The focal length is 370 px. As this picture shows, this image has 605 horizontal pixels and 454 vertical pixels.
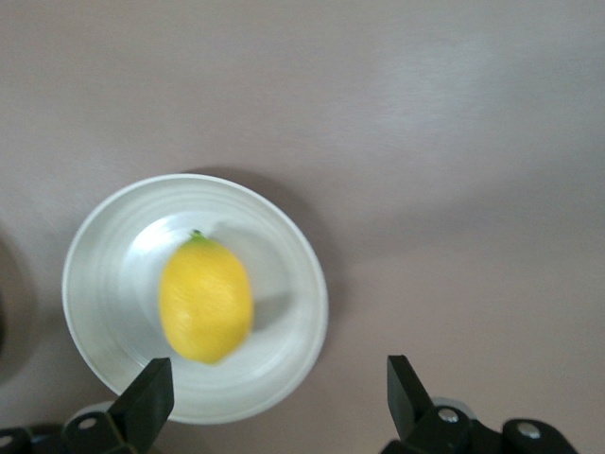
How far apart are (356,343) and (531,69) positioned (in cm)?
24.3

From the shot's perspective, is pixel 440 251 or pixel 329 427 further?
pixel 329 427

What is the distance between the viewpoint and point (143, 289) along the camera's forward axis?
0.932ft

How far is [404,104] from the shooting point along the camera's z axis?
10.37 inches

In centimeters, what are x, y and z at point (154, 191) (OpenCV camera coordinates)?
(-10.8, -2.7, 26.2)

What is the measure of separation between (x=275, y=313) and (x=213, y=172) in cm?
11.8

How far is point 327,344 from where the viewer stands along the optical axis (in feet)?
0.988

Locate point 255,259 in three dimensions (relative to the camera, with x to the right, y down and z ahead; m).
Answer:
(-0.037, 0.024, 0.278)

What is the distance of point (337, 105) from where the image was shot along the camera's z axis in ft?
0.868

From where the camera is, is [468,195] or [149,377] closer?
[149,377]

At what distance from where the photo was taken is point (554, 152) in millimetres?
268

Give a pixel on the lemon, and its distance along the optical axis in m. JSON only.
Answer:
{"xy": [206, 301], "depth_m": 0.233}

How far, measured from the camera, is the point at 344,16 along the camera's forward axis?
0.253m

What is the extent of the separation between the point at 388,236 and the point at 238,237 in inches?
4.52

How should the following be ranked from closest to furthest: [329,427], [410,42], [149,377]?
1. [149,377]
2. [410,42]
3. [329,427]

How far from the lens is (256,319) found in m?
0.285

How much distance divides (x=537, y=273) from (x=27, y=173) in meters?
0.404

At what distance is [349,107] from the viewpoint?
0.869ft
